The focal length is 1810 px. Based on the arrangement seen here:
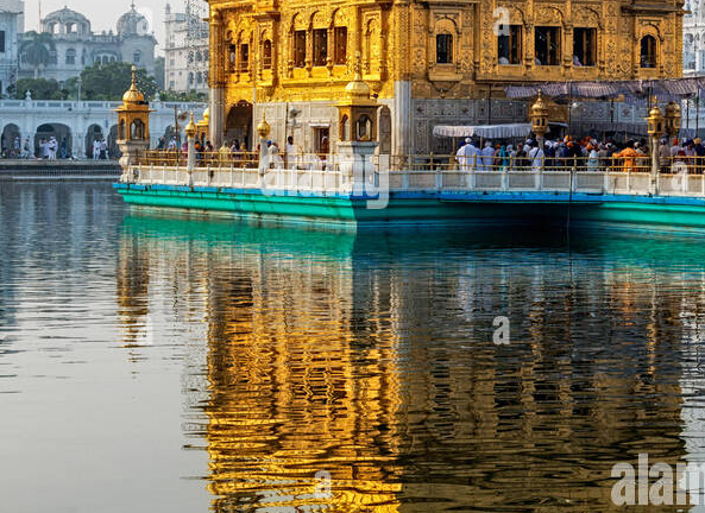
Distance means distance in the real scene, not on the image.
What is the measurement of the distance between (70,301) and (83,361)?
21.5 feet

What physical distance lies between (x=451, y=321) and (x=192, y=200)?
81.4 feet

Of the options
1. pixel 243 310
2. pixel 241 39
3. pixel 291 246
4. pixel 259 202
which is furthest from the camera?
pixel 241 39

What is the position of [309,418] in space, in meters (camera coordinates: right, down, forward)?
(-0.35, 1.31, 14.58)

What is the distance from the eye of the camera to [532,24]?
43.9 meters

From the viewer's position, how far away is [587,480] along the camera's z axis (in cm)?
1202

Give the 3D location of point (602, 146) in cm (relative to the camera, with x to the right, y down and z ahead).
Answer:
(572, -252, 4150)

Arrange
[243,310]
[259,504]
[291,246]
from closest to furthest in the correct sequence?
1. [259,504]
2. [243,310]
3. [291,246]

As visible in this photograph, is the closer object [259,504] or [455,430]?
[259,504]

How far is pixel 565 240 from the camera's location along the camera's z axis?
120ft

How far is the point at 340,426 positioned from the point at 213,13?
127 feet

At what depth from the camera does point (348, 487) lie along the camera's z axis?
1182cm

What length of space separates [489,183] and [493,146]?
4.92 m

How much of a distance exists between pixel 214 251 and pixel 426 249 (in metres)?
4.12

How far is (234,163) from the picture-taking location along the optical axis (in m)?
46.3

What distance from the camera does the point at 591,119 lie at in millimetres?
44838

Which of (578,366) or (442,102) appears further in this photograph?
(442,102)

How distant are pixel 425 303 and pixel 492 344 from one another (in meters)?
4.56

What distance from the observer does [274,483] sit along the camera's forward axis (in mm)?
11998

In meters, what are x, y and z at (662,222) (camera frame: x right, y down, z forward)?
(6.14, -0.67, 35.84)

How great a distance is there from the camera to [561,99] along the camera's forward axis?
44.1 meters

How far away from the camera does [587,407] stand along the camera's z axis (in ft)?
49.4

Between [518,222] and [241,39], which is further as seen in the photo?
[241,39]
